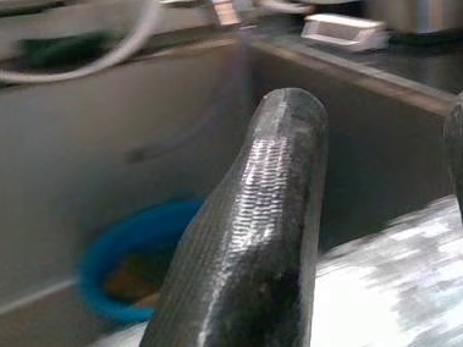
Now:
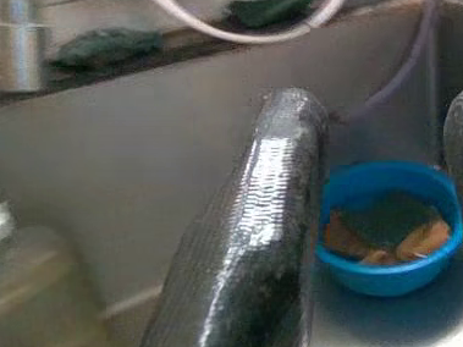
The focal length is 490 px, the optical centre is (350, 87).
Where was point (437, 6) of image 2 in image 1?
[246, 49]
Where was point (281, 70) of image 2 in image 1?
[67, 109]
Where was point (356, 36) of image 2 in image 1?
[156, 76]
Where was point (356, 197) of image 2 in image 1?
[154, 238]
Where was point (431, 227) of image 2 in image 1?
hidden
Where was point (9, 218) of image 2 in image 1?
out of view
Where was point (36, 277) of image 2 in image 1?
out of view
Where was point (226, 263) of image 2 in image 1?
on the gripper
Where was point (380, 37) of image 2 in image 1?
[185, 77]
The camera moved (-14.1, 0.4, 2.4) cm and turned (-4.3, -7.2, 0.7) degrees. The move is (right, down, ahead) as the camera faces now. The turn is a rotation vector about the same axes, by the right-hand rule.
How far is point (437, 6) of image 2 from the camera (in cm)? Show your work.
Same point in image 1: (246, 49)
Lens distortion: small
Corrected for the turn = (246, 49) rotated by (4.3, 7.2, -0.7) degrees = (308, 14)
Disparity in x = 308 − 437 = -129 px
Pixels from centre = 308 − 350 = -42 px
Depth = (focal length × move right − pixels from centre × move ahead) / disparity = (490 × (-14.1) − (-42) × 2.4) / (-129) = (-6909 − (-100.8)) / (-129) = -6808.2 / (-129) = 52.8 cm
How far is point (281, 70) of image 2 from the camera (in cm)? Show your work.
Same point in image 1: (67, 109)
Lens distortion: small
Corrected for the turn = (67, 109) rotated by (4.3, 7.2, -0.7) degrees = (144, 75)
Disparity in x = 144 − 281 = -137 px
Pixels from centre = 144 − 350 = -206 px
Depth = (focal length × move right − pixels from centre × move ahead) / disparity = (490 × (-14.1) − (-206) × 2.4) / (-137) = (-6909 − (-494.4)) / (-137) = -6414.6 / (-137) = 46.8 cm
